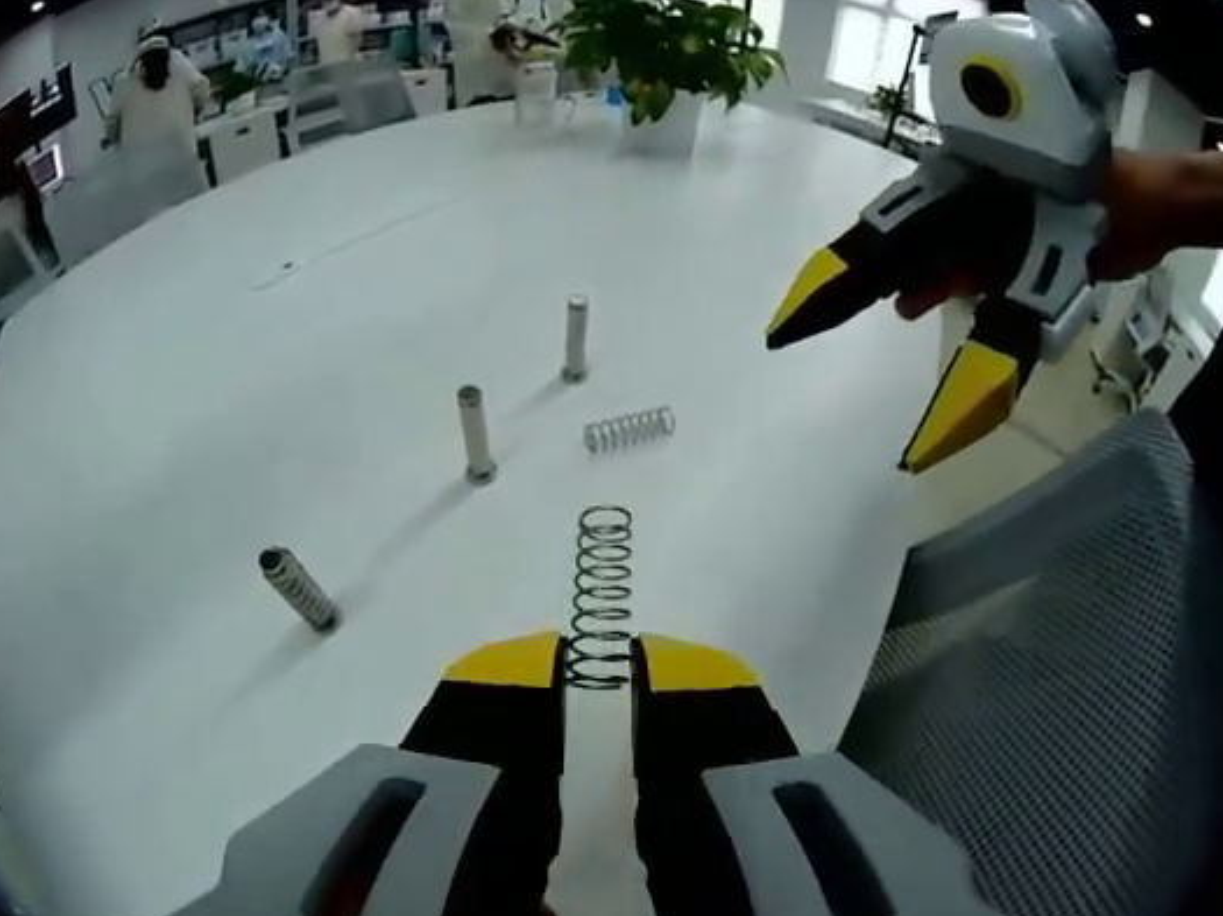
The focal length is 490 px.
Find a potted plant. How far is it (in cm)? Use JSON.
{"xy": [679, 52], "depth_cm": 62.5}
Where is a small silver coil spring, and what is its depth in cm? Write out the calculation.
Location: (644, 425)
Edges: (586, 440), (674, 418)
Size in pixels = √((674 − 586)² + (440 − 418)²) = 91 px
True size ≈ 5.5 cm
Depth = focal length × true size ÷ size in pixels = 490 × 5.5 ÷ 91 = 29.6 cm
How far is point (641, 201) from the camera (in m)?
0.59
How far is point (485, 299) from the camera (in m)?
0.39
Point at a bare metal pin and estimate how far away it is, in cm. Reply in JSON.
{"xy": [471, 402], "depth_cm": 22.0}
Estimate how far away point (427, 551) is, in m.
0.22
